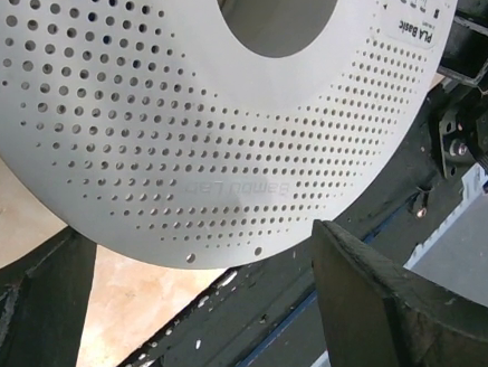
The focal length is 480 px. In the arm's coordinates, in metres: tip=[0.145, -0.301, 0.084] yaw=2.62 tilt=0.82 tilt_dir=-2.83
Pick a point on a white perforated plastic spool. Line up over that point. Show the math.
White perforated plastic spool: pixel (197, 134)
Where the gripper would land: (186, 222)
Error right in the picture ≈ 0.003 m
Error up in the picture ≈ 0.029 m
Picture right, in the arm's axes = (cos(yaw), sin(yaw)) = (cos(2.62), sin(2.62)) = (-0.867, 0.498)
Picture up, in the arm's axes = (-sin(yaw), cos(yaw)) = (-0.498, -0.867)
Move = error right × picture right + error up × picture up = 0.003 × (-0.867, 0.498) + 0.029 × (-0.498, -0.867) = (-0.017, -0.024) m
New position = tip + move = (0.145, -0.301) + (-0.017, -0.024) = (0.128, -0.325) m
Distance to move = √((-0.017)² + (-0.024)²) = 0.029 m
Already lined up (within 0.02 m)? 0.029 ≥ 0.02, so no
